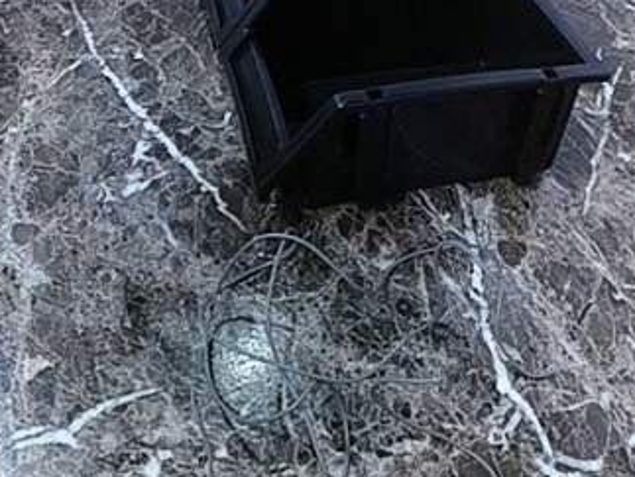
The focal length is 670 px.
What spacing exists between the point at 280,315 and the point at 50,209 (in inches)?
5.73

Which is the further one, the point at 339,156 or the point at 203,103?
the point at 203,103

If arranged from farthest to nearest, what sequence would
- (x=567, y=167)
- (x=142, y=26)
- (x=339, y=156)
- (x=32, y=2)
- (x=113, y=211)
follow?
(x=32, y=2)
(x=142, y=26)
(x=567, y=167)
(x=113, y=211)
(x=339, y=156)

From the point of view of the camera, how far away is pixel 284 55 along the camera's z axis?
39.0 cm

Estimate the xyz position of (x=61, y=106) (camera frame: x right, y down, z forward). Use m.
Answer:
(-0.161, -0.086, 0.404)

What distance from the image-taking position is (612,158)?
38.5 cm

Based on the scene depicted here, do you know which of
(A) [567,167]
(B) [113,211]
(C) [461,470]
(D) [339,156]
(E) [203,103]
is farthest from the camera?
(E) [203,103]

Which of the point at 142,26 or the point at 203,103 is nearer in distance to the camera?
the point at 203,103

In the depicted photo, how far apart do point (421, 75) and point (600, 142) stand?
0.394ft

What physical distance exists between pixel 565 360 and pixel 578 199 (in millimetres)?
106

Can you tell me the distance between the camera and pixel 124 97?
0.410 meters

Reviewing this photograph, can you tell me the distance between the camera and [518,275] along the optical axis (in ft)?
1.077

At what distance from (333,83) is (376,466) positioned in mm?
240

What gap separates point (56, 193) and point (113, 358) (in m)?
0.115

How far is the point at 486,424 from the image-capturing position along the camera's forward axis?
0.916ft

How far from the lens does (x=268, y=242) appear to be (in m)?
0.338

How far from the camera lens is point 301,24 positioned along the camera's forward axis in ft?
1.236

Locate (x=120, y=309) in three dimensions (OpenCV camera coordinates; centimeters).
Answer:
(-9.4, 3.3, 31.1)

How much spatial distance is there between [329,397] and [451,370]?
0.186ft

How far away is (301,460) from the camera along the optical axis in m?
0.268

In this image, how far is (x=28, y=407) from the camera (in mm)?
278

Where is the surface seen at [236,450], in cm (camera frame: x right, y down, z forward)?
(-3.3, 8.8, 27.0)

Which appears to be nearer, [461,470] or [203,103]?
[461,470]
